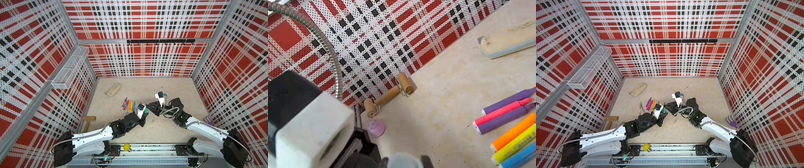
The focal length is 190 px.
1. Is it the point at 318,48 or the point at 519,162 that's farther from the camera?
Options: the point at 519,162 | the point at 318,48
the point at 318,48
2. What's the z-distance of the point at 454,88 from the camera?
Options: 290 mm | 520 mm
520 mm
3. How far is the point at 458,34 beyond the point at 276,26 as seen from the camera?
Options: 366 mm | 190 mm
190 mm
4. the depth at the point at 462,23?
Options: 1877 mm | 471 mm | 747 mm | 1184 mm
747 mm
